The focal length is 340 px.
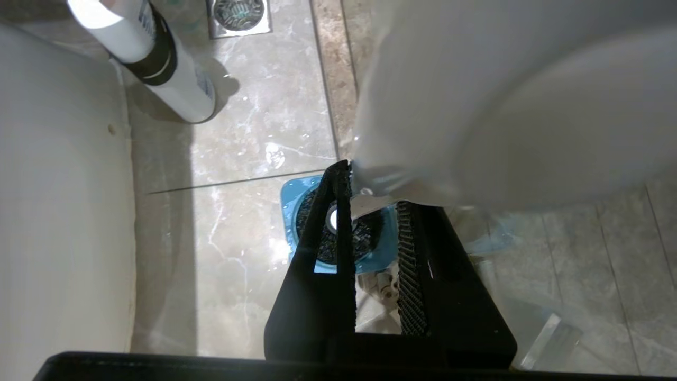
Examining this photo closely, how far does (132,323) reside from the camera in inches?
19.11

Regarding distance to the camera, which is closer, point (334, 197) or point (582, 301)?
point (334, 197)

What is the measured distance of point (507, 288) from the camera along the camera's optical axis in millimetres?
472

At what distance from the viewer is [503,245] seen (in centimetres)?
49.0

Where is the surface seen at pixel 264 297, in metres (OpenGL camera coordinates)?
(-0.104, -0.153, -0.486)

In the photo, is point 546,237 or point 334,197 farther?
point 546,237

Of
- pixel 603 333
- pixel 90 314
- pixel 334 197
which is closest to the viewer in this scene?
pixel 334 197

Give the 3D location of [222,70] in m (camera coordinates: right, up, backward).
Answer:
(-0.183, 0.190, -0.546)

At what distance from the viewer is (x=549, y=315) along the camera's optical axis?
0.470 metres

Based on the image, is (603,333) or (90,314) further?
(603,333)

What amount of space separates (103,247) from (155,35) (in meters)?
0.274

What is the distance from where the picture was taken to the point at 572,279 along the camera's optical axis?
0.480 m

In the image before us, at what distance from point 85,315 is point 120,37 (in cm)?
31.8

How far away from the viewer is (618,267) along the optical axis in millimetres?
485

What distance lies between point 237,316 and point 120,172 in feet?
0.874

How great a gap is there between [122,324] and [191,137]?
28.1 centimetres

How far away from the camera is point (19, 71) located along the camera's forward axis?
1.160ft

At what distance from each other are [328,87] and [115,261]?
14.90 inches

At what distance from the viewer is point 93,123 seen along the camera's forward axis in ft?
1.488

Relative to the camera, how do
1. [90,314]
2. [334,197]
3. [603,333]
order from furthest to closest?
[603,333] → [90,314] → [334,197]

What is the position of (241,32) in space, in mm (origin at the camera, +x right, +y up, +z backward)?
(-156, 256, -558)

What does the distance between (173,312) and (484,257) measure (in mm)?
454

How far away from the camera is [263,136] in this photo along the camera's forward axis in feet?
1.725
